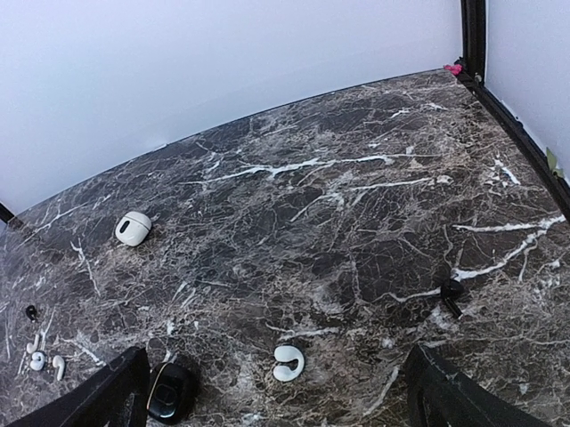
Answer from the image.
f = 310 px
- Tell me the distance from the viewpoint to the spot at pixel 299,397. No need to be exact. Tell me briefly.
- Looks like 20 centimeters.
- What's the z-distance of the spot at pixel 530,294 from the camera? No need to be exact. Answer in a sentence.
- I'd say 17 centimeters.
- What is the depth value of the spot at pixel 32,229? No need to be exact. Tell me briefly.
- Depth: 53 centimeters.
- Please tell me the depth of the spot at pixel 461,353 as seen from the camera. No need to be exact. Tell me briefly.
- About 17 centimeters from the camera.
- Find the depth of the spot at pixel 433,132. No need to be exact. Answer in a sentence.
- That's 31 centimeters.
